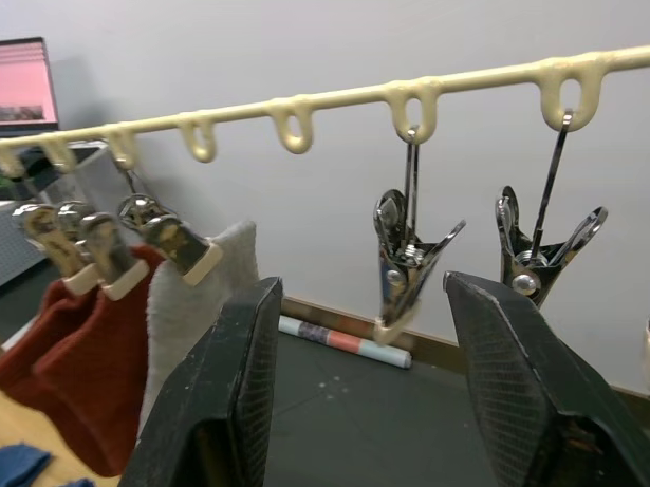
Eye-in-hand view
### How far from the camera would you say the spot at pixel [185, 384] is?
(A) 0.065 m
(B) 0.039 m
A

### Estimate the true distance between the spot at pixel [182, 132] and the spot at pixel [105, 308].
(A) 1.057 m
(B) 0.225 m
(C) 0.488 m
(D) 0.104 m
D

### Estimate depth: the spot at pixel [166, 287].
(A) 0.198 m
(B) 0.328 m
A

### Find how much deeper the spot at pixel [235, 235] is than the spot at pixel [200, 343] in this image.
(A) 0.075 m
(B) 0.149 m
B

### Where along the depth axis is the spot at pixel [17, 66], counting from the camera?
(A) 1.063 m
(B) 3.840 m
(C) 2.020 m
A

